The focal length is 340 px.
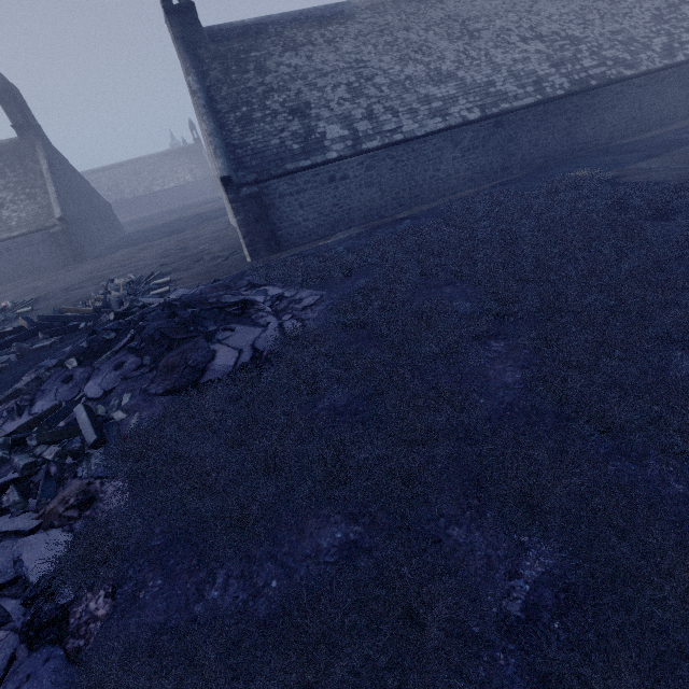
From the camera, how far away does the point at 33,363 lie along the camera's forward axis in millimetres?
10000

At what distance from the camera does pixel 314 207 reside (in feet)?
48.1

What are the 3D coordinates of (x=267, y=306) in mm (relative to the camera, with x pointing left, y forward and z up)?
(2081, 9312, 1033)

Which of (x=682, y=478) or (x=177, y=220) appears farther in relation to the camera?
(x=177, y=220)

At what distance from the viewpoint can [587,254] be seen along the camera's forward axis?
6.83m

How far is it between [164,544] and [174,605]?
78 cm

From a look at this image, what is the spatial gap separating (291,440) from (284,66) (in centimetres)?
1768

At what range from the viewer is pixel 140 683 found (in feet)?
8.91

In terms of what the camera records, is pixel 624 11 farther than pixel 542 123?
Yes

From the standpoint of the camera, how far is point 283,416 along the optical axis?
4.89 m

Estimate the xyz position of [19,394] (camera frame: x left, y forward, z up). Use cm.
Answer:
(751, 797, -116)

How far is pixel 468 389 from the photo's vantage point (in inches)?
183

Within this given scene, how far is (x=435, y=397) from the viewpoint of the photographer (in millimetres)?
4523

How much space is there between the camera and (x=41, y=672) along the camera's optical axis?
305 centimetres

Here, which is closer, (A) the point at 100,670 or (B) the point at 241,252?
(A) the point at 100,670

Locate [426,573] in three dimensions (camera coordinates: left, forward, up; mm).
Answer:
(-673, 2814, -1869)

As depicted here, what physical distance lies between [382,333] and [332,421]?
207 cm

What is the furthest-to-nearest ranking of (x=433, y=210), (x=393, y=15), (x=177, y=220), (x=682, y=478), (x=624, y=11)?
1. (x=177, y=220)
2. (x=624, y=11)
3. (x=393, y=15)
4. (x=433, y=210)
5. (x=682, y=478)

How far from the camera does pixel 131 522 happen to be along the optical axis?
4184mm

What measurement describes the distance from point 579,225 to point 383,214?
882 centimetres

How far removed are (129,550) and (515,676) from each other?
13.3 ft

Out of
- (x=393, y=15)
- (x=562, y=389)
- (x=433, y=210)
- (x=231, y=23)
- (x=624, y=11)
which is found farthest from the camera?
(x=624, y=11)

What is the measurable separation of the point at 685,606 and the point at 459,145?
56.9ft
